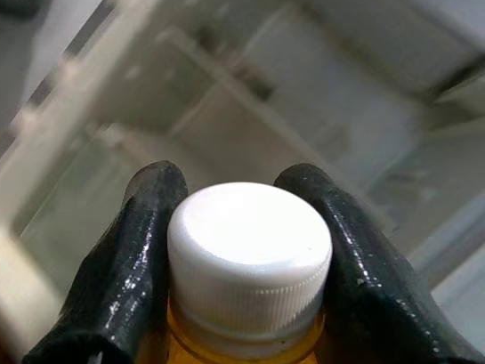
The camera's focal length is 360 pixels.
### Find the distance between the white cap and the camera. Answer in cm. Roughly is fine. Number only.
6

